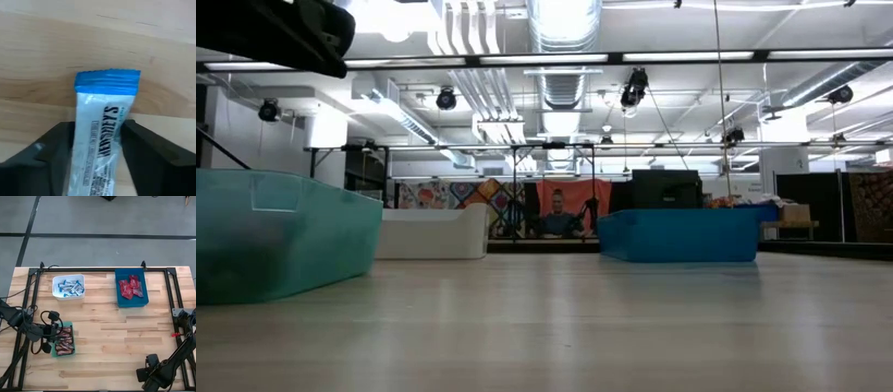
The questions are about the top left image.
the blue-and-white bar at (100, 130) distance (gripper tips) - 2.3 centimetres
